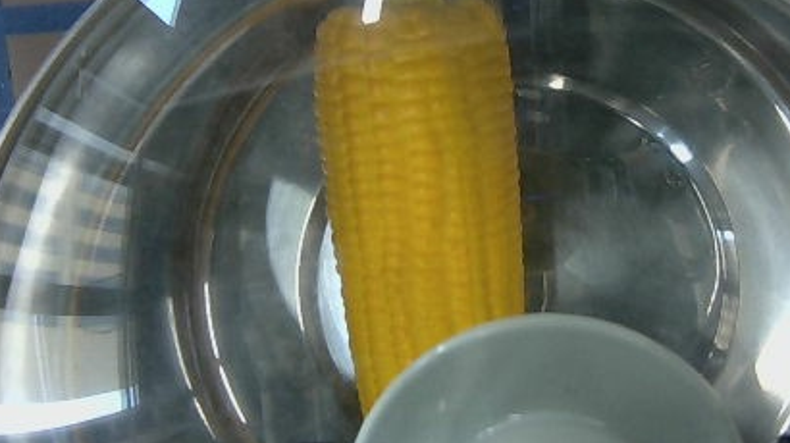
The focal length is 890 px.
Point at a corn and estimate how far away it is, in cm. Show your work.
Pixel: (415, 114)
Endpoints: (327, 207), (517, 185)
Size in the image = √((517 - 327)² + (207 - 185)²) = 191 px
True size ≈ 4.9 cm
Distance from the camera = focal length × true size / size in the image = 890 × 4.9 / 191 = 22.8 cm
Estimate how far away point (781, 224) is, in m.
0.26
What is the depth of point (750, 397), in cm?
26.8
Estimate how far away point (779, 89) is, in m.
0.23
